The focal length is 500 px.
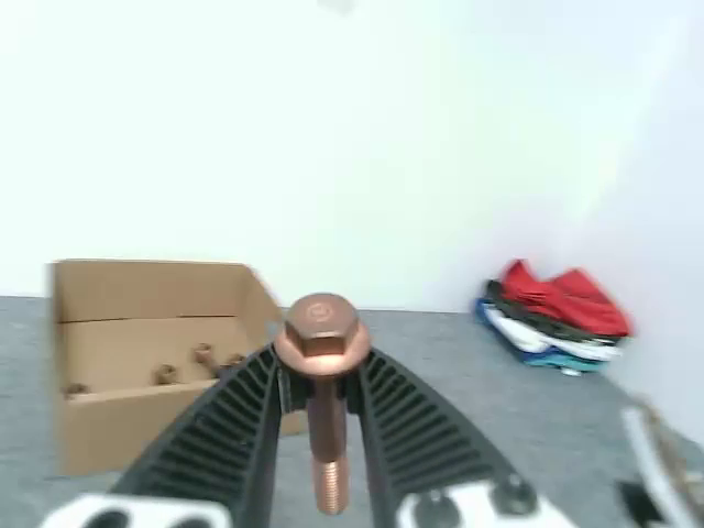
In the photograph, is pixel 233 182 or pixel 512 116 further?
pixel 512 116

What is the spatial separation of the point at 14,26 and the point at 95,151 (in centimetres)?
11.5

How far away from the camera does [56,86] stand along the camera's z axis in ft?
1.415

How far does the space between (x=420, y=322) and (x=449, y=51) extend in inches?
14.07

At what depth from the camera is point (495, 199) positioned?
27.83 inches

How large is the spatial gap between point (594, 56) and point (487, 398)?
467 mm

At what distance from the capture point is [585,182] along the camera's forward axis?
766 mm

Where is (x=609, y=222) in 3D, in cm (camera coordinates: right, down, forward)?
(39.3, -6.3, 75.5)

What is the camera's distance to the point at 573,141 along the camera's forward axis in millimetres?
717

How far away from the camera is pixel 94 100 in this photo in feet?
1.470

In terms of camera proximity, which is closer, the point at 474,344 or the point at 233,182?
the point at 233,182

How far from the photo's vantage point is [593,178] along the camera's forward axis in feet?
2.528

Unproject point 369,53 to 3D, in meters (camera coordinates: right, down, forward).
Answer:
(0.020, -0.225, 0.531)

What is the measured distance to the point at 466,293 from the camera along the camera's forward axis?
2.532 ft

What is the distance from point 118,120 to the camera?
0.463 meters

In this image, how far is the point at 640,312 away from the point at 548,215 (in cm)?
18.9

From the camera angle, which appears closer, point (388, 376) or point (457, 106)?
point (388, 376)

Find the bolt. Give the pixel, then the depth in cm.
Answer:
(321, 378), 10.5 cm
